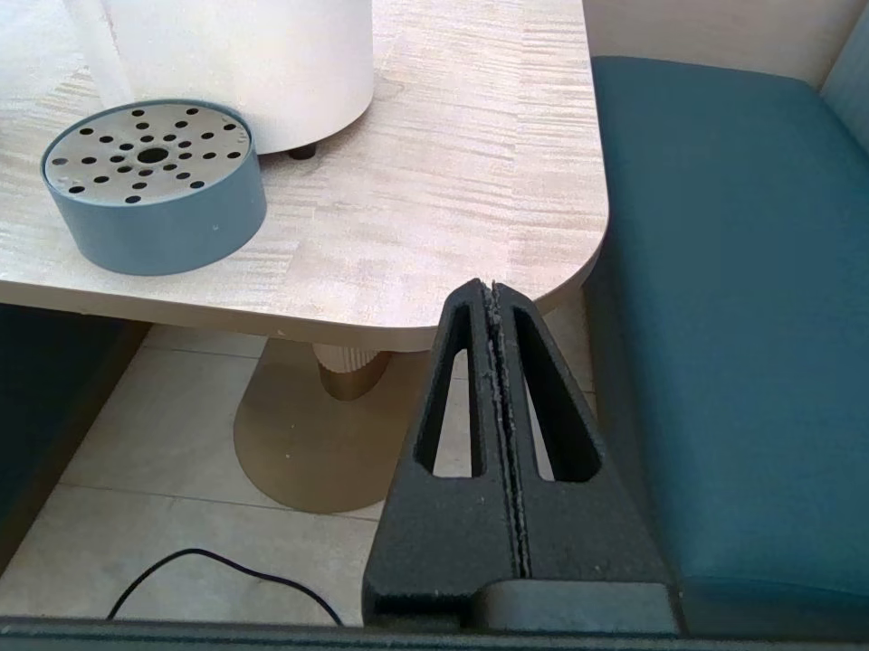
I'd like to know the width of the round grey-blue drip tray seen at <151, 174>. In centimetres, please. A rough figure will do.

11 centimetres.

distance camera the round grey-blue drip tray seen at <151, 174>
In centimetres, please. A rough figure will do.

33 centimetres.

